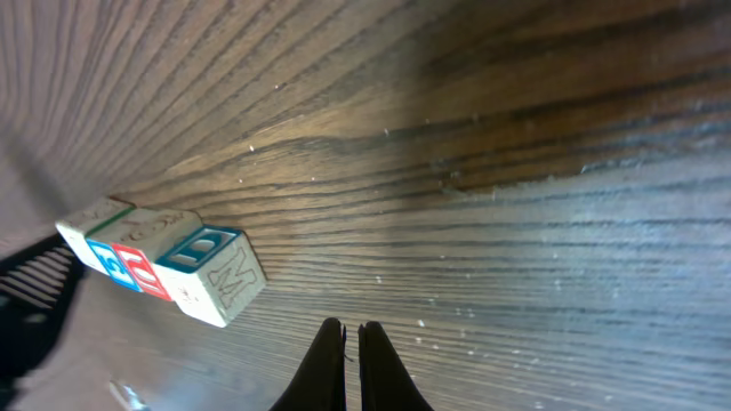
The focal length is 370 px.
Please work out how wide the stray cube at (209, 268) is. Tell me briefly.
About 4.0 cm.

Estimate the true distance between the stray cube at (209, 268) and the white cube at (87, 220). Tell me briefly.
Estimated: 10.1 cm.

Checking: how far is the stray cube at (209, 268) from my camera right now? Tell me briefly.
14.8 cm from the camera.

